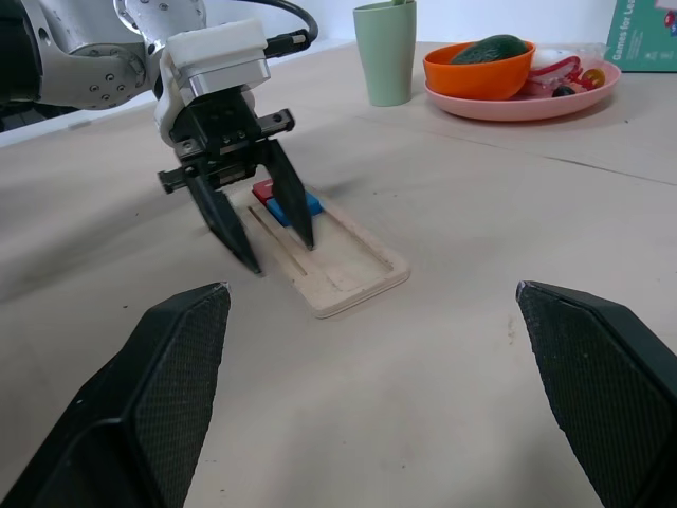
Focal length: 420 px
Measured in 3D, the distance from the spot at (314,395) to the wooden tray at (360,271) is 8 cm.
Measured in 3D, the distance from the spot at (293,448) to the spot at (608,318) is 12 cm.
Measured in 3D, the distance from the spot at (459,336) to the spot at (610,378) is 12 cm.
